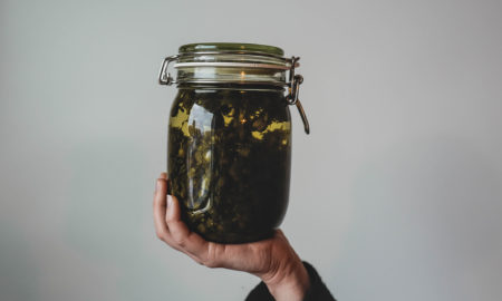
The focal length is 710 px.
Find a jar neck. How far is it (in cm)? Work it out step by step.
Pixel: (231, 76)
Edge pixels: (177, 74), (285, 77)
Size in the image = √((285 - 177)² + (77 - 74)²) = 108 px
Real size ≈ 9.3 cm
Depth = focal length · real size / size in the image = 710 · 9.3 / 108 = 61.1 cm
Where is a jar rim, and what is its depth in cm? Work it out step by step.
Pixel: (231, 48)
Edge pixels: (180, 47), (283, 50)
Size in the image = √((283 - 180)² + (50 - 47)²) = 103 px
Real size ≈ 8.9 cm
Depth = focal length · real size / size in the image = 710 · 8.9 / 103 = 61.3 cm
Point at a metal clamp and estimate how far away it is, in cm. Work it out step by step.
Pixel: (296, 91)
Edge pixels: (291, 57), (307, 134)
Size in the image = √((307 - 291)² + (134 - 57)²) = 79 px
Real size ≈ 7.0 cm
Depth = focal length · real size / size in the image = 710 · 7.0 / 79 = 62.9 cm
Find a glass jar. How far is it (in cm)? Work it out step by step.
Pixel: (231, 137)
Edge pixels: (231, 44), (231, 242)
Size in the image = 242 - 44 = 198 px
Real size ≈ 17.0 cm
Depth = focal length · real size / size in the image = 710 · 17.0 / 198 = 61.0 cm
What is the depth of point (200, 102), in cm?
60.1
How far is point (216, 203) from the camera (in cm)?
60.0
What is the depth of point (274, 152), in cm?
61.1
